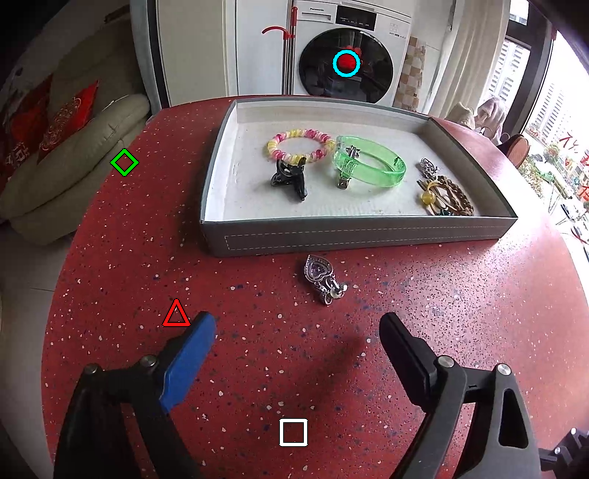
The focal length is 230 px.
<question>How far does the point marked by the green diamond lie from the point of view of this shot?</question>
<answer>22.1 cm</answer>
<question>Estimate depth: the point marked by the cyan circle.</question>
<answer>82.8 cm</answer>
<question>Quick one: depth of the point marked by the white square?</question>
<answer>9.4 cm</answer>
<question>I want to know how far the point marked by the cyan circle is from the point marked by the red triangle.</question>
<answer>125.2 cm</answer>
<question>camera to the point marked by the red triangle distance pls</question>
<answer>12.7 cm</answer>
